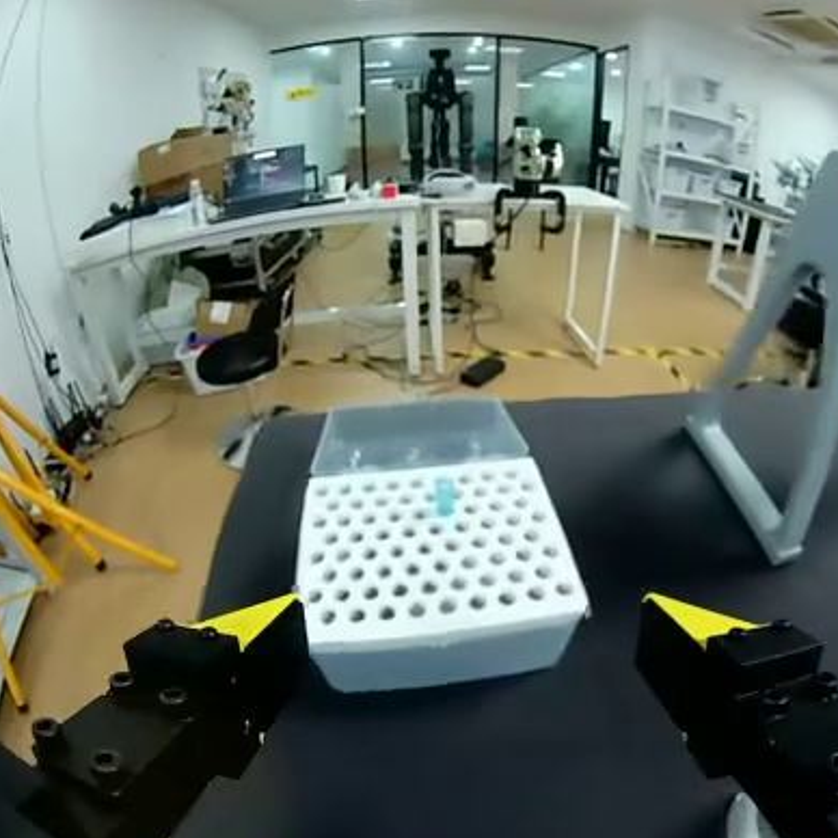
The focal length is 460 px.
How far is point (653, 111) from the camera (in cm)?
341.4
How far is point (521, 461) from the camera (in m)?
0.262
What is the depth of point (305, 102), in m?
4.134
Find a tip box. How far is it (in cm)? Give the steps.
Pixel: (437, 553)
Edges: (295, 561), (560, 523)
Apparent size = sqrt((560 - 295)^2 + (561 - 523)^2) = 268 px
Real size: about 13.2 cm
Distance from the camera = focal length * real size / apparent size = 460 * 13.2 / 268 = 22.7 cm
